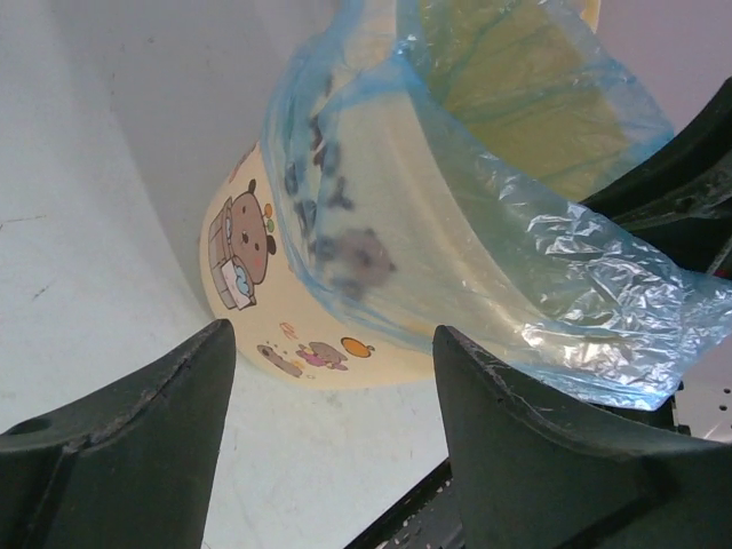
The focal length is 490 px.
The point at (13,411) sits 27.4 centimetres from the camera.
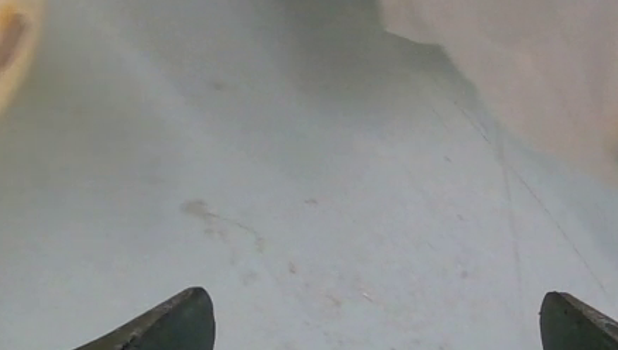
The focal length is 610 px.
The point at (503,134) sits 36.5 centimetres from the camera.
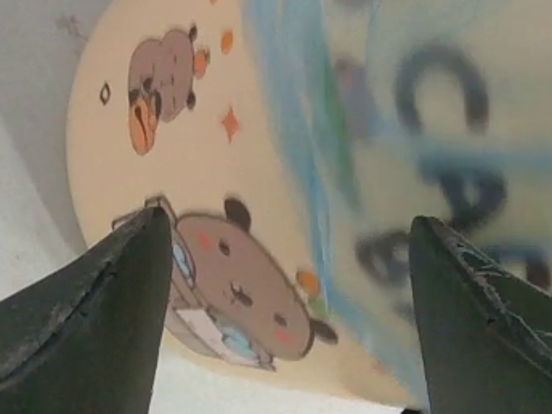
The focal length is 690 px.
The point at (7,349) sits 8.0 centimetres from the camera.
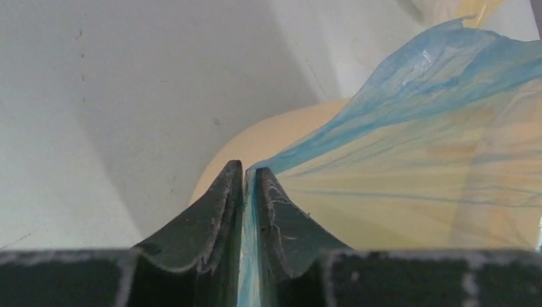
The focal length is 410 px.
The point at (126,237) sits 28.8 centimetres from the camera.
